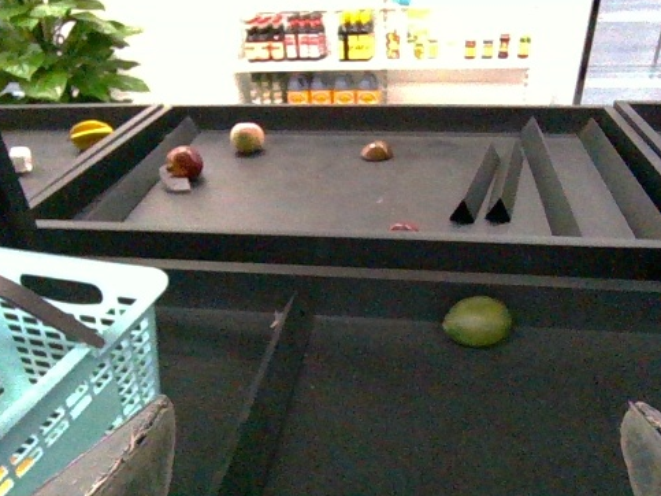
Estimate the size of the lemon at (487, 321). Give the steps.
Physical size ≈ 9.4 cm
Edges: (444, 321), (512, 321)
Apparent size = 512 - 444 = 68 px
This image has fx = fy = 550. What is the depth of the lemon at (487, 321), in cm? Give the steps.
Distance = focal length * physical size / apparent size = 550 * 9.4 / 68 = 76.0 cm
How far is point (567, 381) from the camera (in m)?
0.70
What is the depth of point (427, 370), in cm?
72.0
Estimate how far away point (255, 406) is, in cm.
58.6
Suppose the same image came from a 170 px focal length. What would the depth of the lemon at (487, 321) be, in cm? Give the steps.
Distance = focal length * physical size / apparent size = 170 * 9.4 / 68 = 23.5 cm
